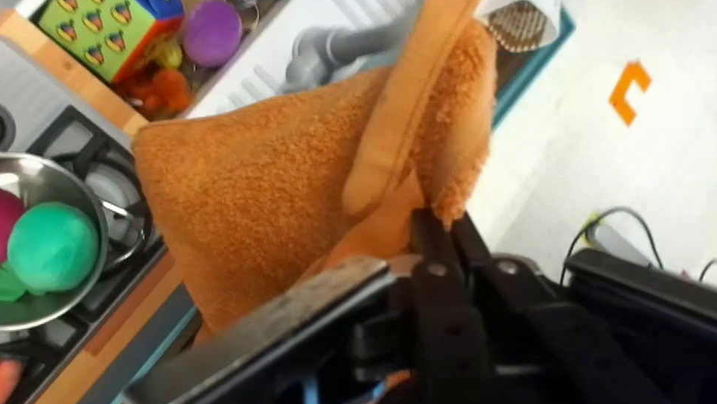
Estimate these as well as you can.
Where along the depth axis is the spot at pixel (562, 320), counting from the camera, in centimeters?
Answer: 10.2
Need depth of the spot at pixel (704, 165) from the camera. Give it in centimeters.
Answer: 158.3
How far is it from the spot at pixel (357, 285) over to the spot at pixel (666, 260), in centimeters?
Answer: 174.0
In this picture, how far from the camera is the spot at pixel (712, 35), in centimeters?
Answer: 149.4
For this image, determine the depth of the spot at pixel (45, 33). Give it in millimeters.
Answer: 461
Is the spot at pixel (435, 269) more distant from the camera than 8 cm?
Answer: Yes
